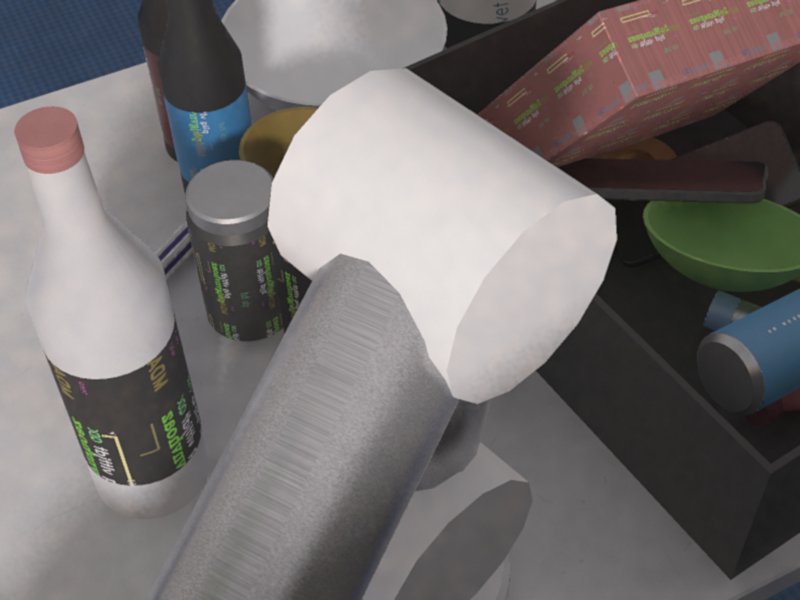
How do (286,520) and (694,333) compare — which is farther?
(694,333)

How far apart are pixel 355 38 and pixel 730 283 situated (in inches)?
18.26

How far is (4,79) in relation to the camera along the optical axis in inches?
83.32

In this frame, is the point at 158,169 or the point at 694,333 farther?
the point at 158,169

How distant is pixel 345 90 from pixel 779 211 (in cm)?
41.7

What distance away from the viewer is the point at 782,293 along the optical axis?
912 millimetres

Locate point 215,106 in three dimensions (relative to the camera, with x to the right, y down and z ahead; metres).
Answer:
(-0.131, -0.137, 0.886)

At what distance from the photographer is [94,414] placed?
2.358 ft

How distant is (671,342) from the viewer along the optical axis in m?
0.884

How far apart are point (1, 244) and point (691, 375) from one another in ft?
1.735

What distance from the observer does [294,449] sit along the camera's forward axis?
1.674ft

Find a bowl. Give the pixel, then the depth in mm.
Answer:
(328, 43), 1111 mm

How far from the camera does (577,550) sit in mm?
784

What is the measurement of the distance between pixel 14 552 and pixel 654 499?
1.345 ft

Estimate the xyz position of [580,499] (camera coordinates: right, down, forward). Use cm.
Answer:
(11.7, 12.9, 80.8)

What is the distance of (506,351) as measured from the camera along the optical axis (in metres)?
0.550

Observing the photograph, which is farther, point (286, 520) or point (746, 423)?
point (746, 423)

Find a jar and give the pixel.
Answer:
[234,249]

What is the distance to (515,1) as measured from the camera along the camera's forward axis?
105.9cm
